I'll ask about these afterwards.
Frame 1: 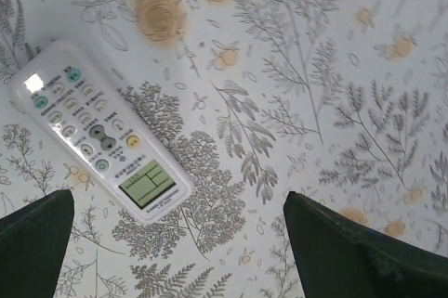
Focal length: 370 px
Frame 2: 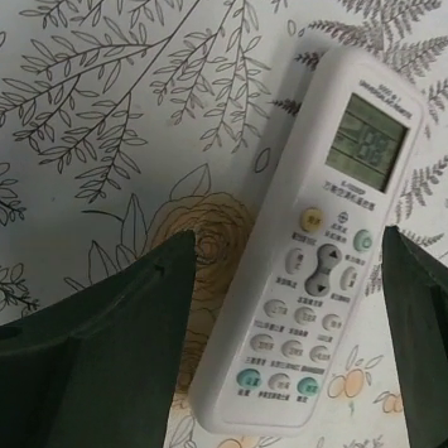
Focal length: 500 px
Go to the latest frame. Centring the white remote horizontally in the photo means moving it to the left.
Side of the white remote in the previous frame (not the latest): left.
